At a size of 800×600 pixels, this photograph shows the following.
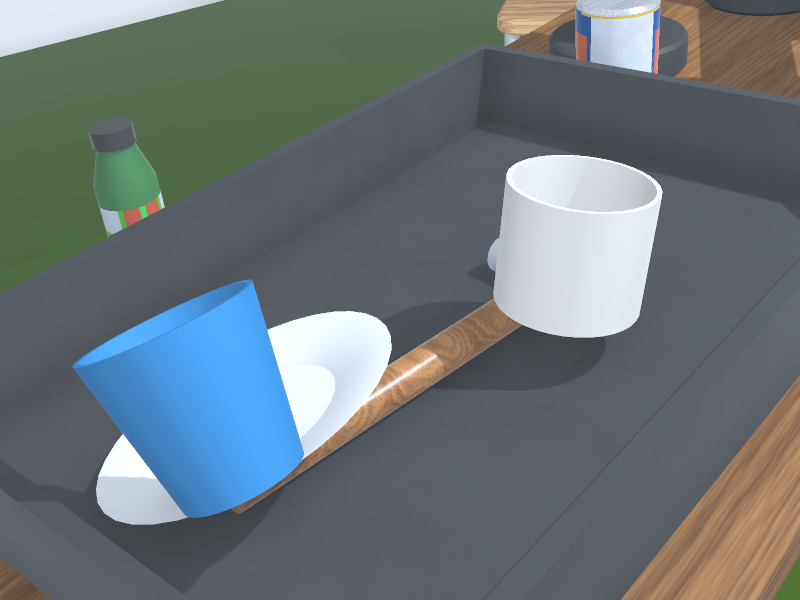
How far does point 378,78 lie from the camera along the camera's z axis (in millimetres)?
2868

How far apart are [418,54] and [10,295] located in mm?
2512

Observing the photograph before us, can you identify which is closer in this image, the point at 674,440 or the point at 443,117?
the point at 674,440

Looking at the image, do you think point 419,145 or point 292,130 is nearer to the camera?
point 419,145

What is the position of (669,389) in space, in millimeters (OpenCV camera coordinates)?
(161, 53, 596)

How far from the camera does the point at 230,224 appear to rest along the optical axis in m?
0.741

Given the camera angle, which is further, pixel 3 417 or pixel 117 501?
pixel 3 417

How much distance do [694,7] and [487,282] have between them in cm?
64.3

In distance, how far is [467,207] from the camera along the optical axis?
0.813m

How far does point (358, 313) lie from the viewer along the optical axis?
1.961 ft

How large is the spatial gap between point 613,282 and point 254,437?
0.235m

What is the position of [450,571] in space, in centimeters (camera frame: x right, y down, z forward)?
(2.5, 13.5, 49.5)

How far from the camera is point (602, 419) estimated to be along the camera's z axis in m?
0.579

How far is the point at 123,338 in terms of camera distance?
49.7 cm

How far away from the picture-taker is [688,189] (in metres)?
0.802

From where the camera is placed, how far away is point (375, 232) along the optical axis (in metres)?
0.793

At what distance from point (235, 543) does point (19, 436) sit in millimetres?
181
